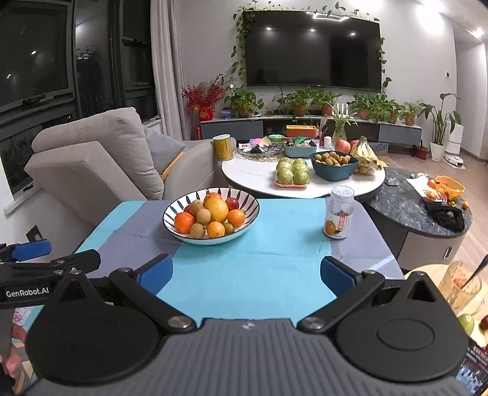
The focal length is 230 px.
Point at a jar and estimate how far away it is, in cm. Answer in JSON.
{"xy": [341, 199], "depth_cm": 34.2}
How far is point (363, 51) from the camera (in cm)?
198.1
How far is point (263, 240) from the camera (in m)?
0.387
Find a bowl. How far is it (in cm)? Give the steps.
Pixel: (248, 202)
Endpoints: (164, 225), (259, 208)
Apparent size = sqrt((259 - 164)^2 + (225 - 208)^2) = 97 px
Actual size: about 17.7 cm
Depth = focal length * actual size / apparent size = 230 * 17.7 / 97 = 42.0 cm
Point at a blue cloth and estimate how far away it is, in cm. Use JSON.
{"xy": [265, 274], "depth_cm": 31.9}
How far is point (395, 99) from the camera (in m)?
2.221
